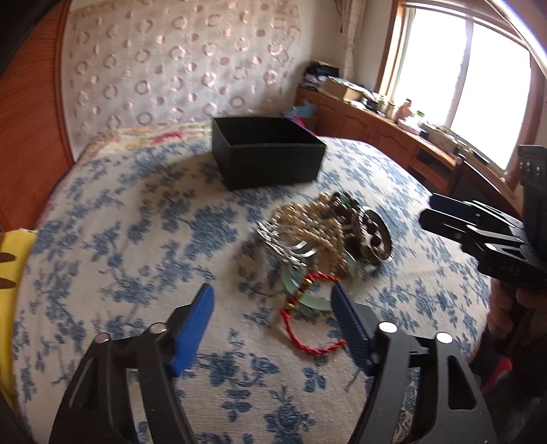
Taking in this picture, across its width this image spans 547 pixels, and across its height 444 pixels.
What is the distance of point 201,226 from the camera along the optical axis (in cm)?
19.5

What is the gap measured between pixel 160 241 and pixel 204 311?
4.39 inches

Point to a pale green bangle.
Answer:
(308, 301)

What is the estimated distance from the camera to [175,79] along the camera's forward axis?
1.386 m

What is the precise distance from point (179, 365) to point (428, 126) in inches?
74.36

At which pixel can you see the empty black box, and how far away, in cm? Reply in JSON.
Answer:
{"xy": [270, 157], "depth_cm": 22.7}

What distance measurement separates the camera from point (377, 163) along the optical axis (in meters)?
0.396

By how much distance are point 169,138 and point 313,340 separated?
1.224 m

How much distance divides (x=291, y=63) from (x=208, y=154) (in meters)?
2.148

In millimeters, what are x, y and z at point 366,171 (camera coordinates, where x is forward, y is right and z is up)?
(349, 171, 112)

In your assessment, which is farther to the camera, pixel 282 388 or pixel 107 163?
pixel 107 163

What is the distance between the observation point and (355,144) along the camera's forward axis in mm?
451

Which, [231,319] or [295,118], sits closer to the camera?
[231,319]

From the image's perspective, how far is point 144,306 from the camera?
0.424ft

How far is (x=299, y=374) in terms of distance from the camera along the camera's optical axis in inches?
4.54

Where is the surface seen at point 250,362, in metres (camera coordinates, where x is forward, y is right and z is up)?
(0.118, -0.015, -0.085)

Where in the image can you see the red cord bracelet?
(309, 318)

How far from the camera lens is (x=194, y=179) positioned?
0.820 feet

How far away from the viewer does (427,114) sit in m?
1.166

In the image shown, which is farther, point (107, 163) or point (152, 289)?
point (107, 163)
